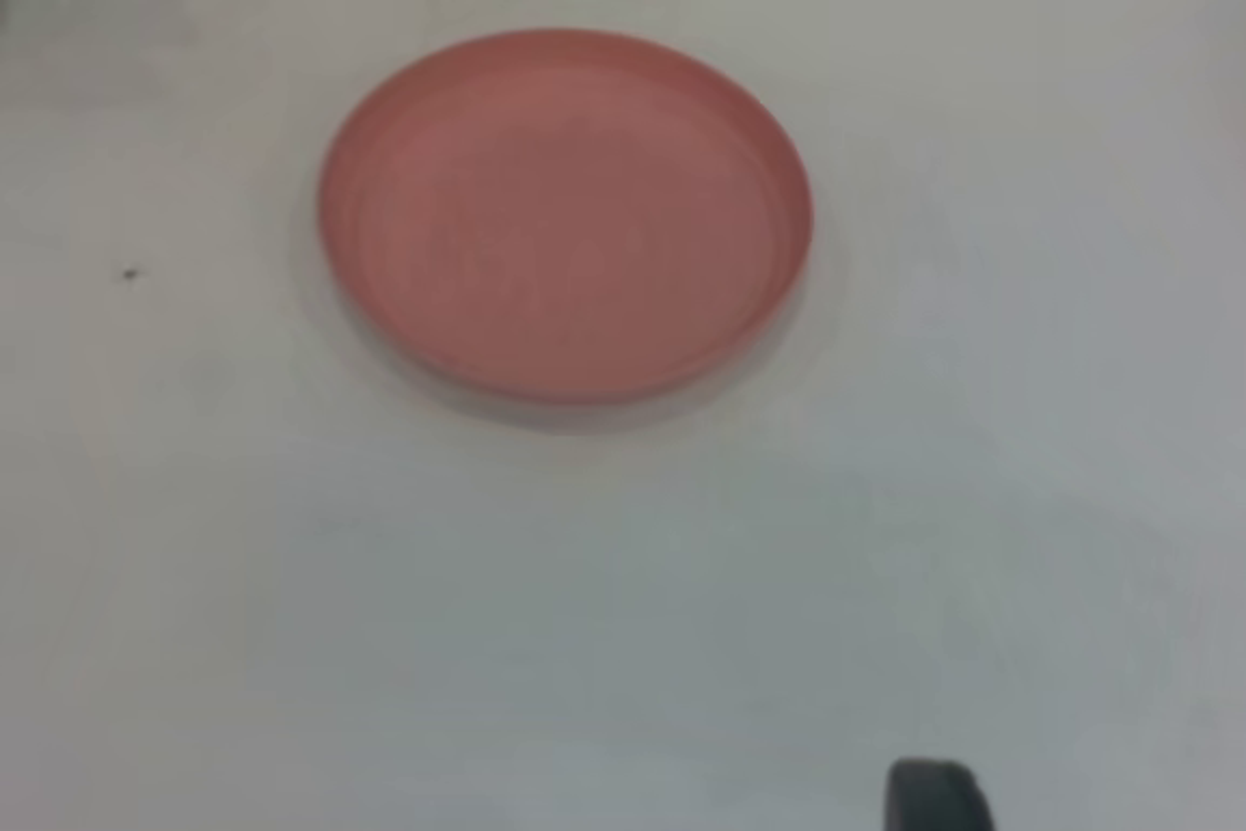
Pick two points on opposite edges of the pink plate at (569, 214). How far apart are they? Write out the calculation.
Physical size ~ 20.5 cm
Opposite edges: (320, 216), (810, 216)
Size in pixels = 810 - 320 = 490 px
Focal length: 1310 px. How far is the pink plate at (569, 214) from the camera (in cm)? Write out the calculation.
Depth = focal length * physical size / size in pixels = 1310 * 20.5 / 490 = 54.8 cm
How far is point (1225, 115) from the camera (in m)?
0.634
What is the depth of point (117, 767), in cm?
43.3
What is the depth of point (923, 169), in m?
0.601
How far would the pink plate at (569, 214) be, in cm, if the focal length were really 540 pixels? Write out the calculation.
Depth = focal length * physical size / size in pixels = 540 * 20.5 / 490 = 22.6 cm
